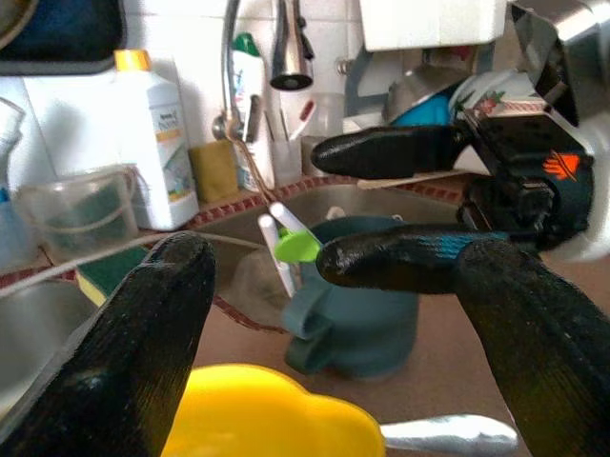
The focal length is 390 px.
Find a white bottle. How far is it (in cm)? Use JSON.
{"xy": [149, 109], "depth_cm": 45.4}
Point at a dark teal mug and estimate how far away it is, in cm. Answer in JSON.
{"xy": [356, 332], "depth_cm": 23.3}
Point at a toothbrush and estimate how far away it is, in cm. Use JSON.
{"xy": [310, 107], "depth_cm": 68.3}
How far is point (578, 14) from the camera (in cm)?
13.1
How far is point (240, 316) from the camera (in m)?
0.330
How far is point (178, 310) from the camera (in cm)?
7.5
